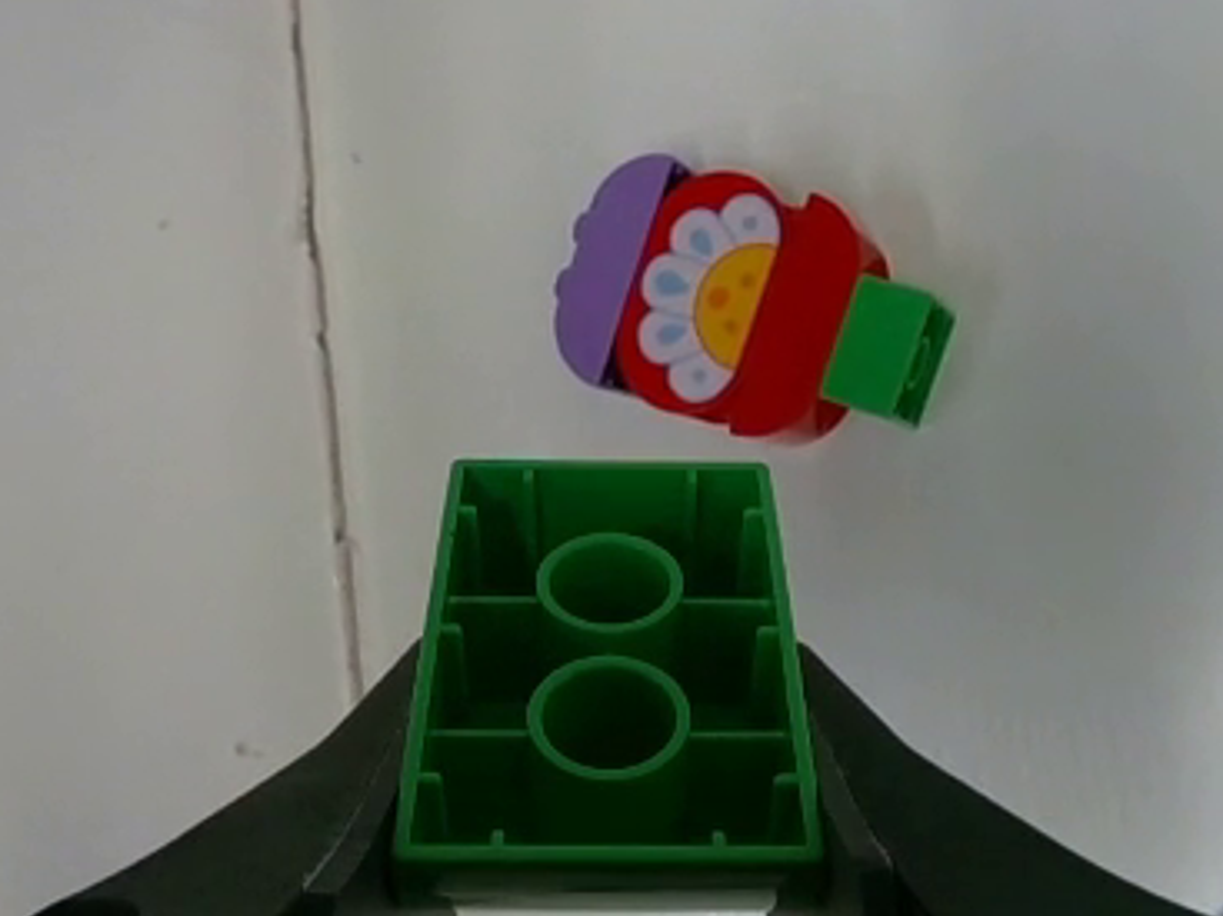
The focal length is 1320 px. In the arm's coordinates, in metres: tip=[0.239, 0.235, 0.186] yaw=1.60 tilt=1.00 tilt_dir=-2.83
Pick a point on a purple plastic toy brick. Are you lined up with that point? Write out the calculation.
Purple plastic toy brick: at (614, 228)
Where the gripper would land if lowered vertically: (938, 631)
Offset right in the picture ≈ -0.076 m
Offset up in the picture ≈ 0.106 m
Picture right, in the arm's axes = (cos(yaw), sin(yaw)) = (cos(1.60), sin(1.60)) = (-0.029, 1.000)
Picture up, in the arm's axes = (-sin(yaw), cos(yaw)) = (-1.000, -0.029)
Move = offset right × picture right + offset up × picture up = -0.076 × (-0.029, 1.000) + 0.106 × (-1.000, -0.029) = (-0.104, -0.079) m
Target = tip + move = (0.239, 0.235) + (-0.104, -0.079) = (0.135, 0.156) m
Distance to move = √((-0.104)² + (-0.079)²) = 0.131 m
Lined up (within 0.02 m)? 0.131 ≥ 0.02, so no
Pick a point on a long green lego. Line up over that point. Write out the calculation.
Long green lego: at (604, 717)
Where the gripper would land if lowered vertically: (938, 631)
Offset right in the picture ≈ 0.015 m, after correcting for the viewing angle (in raw pixels, the point is left of the landing spot)
Offset up in the picture ≈ -0.001 m
Picture right, in the arm's axes = (cos(yaw), sin(yaw)) = (cos(1.60), sin(1.60)) = (-0.029, 1.000)
Picture up, in the arm's axes = (-sin(yaw), cos(yaw)) = (-1.000, -0.029)
Move = offset right × picture right + offset up × picture up = 0.015 × (-0.029, 1.000) + (-0.001) × (-1.000, -0.029) = (0.001, 0.015) m
Target = tip + move = (0.239, 0.235) + (0.001, 0.015) = (0.240, 0.250) m
Distance to move = √(0.001² + 0.015²) = 0.015 m
Already lined up (within 0.02 m)? 0.015 < 0.02, so yes
